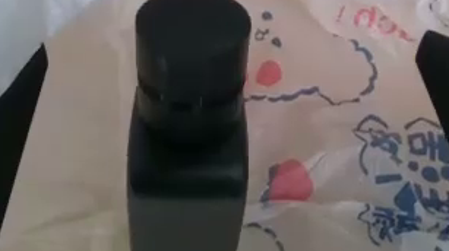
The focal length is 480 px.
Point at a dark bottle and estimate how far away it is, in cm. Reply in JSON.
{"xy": [189, 170], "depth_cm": 12.3}
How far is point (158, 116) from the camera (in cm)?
12.1
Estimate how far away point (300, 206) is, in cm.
22.9
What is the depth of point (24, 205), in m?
0.213
